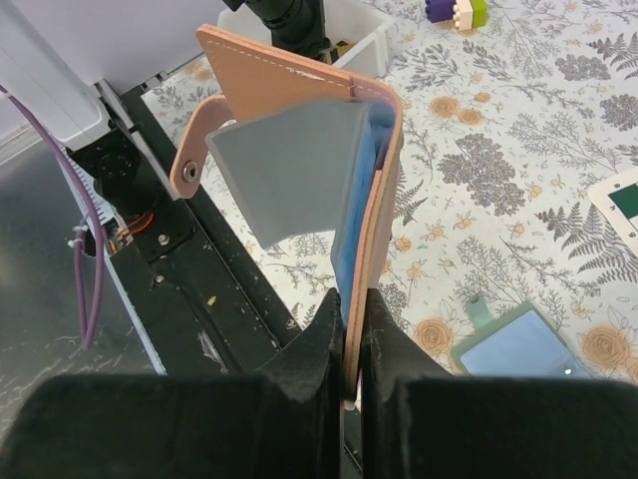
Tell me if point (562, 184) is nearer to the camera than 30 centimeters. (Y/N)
N
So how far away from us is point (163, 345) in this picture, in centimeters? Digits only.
51.7
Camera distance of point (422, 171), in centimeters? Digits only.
55.0
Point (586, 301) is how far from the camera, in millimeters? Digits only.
428
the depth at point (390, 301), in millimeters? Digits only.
480
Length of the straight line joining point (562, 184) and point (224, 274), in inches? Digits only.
16.8
